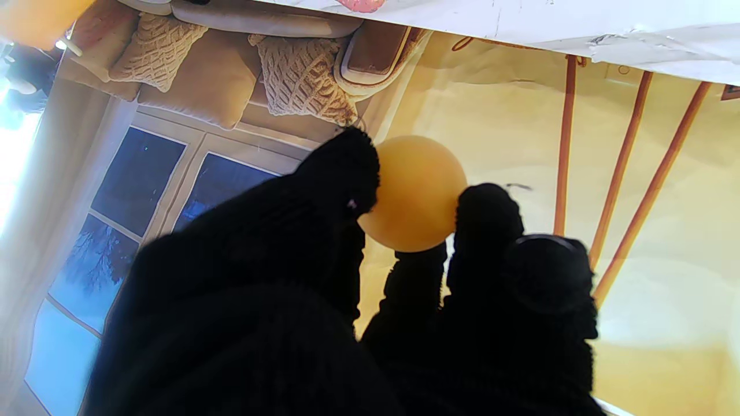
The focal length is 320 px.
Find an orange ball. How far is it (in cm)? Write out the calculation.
Pixel: (409, 220)
Edge pixels: (400, 250), (428, 138)
Size in the image = sqrt((428 - 400)^2 + (250 - 138)^2) = 115 px
True size: about 4.4 cm
Distance = focal length * true size / size in the image = 320 * 4.4 / 115 = 12.2 cm
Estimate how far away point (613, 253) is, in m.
0.393
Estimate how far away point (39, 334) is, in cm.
67.5
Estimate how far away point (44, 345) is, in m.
0.663
